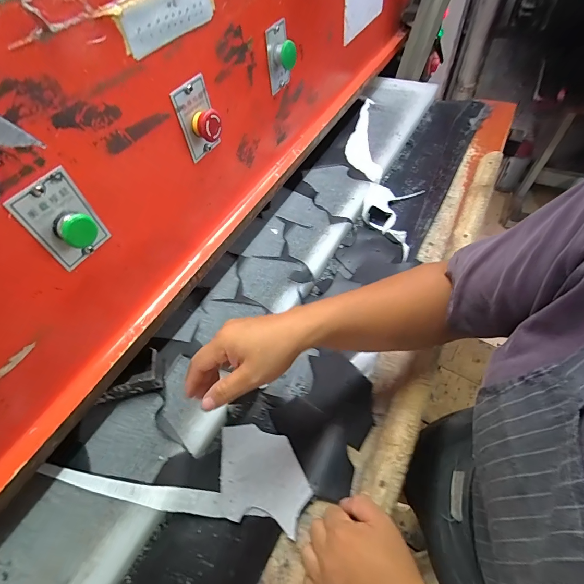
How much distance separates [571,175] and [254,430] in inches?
83.44

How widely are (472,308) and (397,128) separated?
641 millimetres

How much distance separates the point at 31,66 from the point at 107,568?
485 mm

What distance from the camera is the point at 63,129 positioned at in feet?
0.973

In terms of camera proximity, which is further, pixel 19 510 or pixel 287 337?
pixel 19 510

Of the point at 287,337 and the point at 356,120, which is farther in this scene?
the point at 356,120

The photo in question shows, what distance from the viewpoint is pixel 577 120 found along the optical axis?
139.0cm

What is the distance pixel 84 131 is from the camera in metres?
0.314

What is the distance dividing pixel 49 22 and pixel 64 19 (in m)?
0.013

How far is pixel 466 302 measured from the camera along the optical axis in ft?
1.092

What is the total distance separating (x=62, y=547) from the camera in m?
0.367

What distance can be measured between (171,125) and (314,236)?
31.4cm

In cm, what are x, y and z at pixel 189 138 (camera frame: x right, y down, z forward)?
(-13.4, -20.1, 43.1)

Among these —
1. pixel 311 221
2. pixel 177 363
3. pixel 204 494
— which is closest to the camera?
pixel 204 494

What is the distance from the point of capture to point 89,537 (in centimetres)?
36.8

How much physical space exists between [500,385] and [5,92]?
44.7cm

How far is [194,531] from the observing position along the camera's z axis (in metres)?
0.394

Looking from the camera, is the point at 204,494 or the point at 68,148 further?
the point at 204,494

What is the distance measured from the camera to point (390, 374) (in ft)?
1.569

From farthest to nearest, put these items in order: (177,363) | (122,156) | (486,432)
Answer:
1. (177,363)
2. (122,156)
3. (486,432)

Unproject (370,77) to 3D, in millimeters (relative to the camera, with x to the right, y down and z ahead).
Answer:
(214, -579, 889)

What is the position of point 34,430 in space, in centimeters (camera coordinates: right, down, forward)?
(-29.6, 16.0, 37.8)

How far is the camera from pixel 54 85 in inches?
10.92
